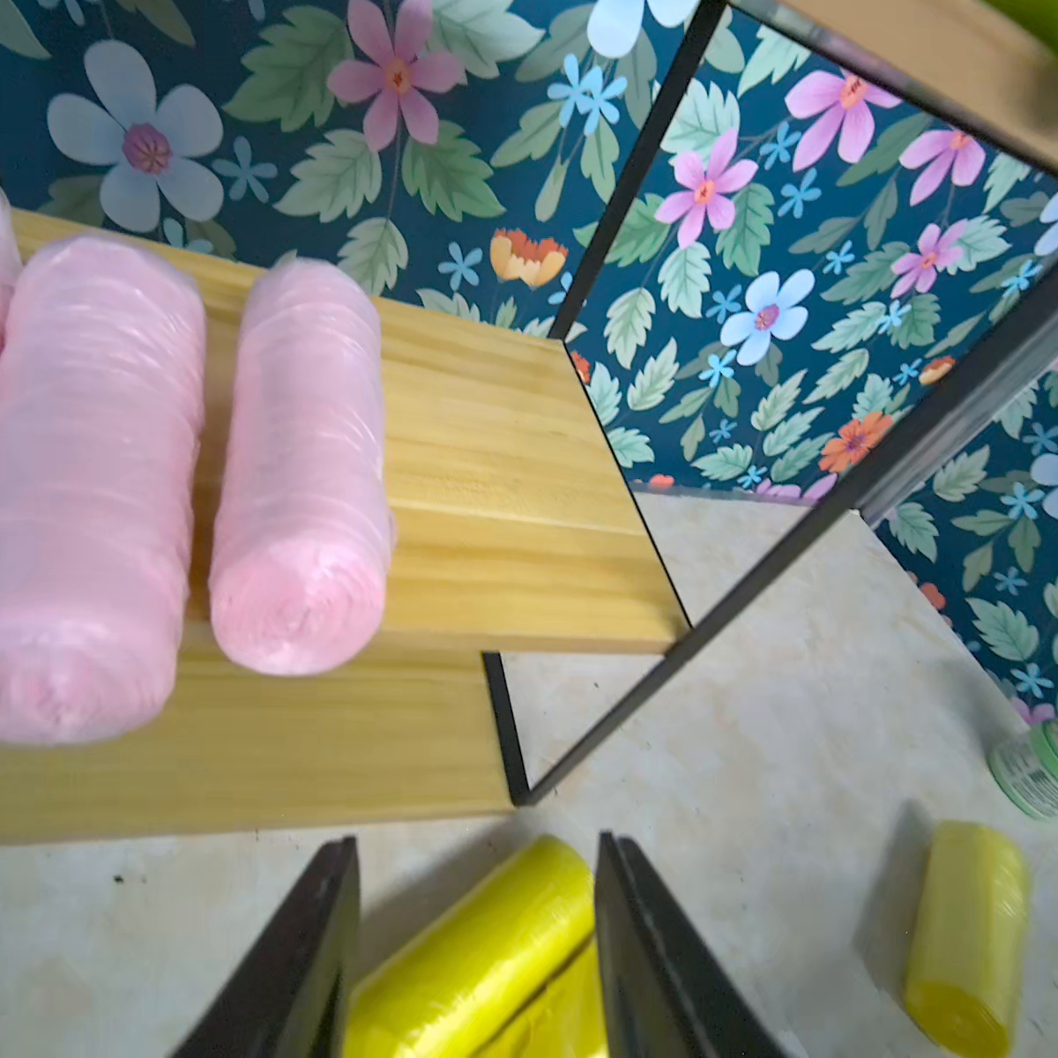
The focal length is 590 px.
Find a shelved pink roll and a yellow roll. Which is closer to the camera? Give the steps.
Shelved pink roll: pixel (300, 567), depth ≈ 13.7 cm
Yellow roll: pixel (976, 897), depth ≈ 37.9 cm
Comparison: 13.7 < 37.9
Answer: shelved pink roll
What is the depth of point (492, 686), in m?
0.388
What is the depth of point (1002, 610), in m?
0.693
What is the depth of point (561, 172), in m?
0.407
